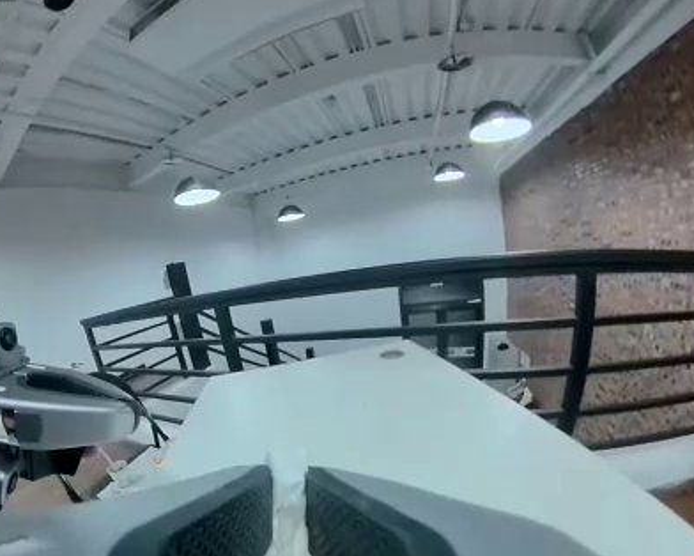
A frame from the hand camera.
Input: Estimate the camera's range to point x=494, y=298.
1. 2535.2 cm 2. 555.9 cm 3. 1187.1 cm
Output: 2.
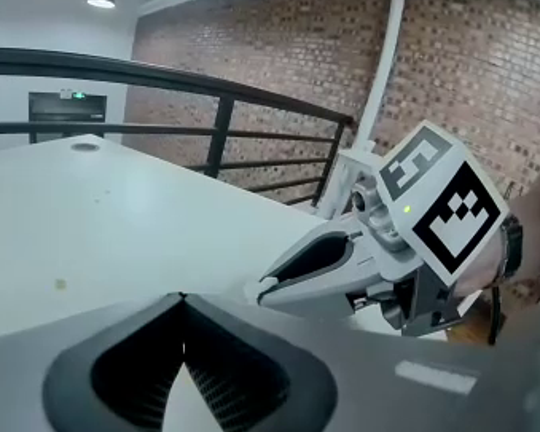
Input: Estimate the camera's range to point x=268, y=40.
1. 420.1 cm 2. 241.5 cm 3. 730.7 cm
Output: 2.
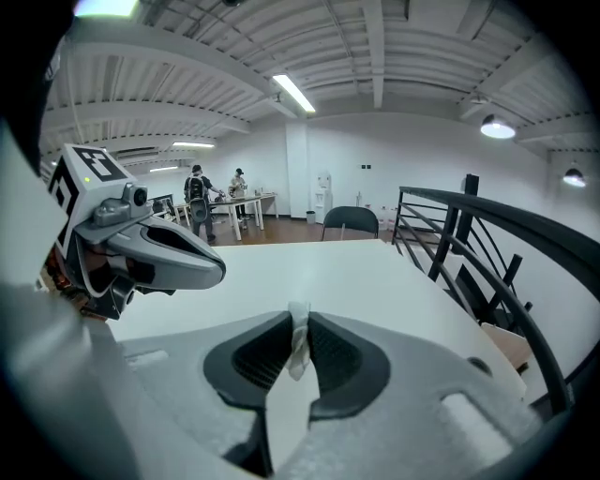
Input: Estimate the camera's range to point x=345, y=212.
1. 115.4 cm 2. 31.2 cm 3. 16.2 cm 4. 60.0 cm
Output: 1.
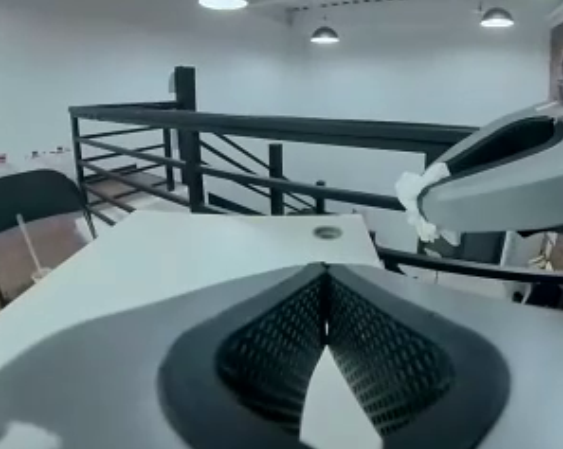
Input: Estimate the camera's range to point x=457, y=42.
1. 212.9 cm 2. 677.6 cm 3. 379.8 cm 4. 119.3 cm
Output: 3.
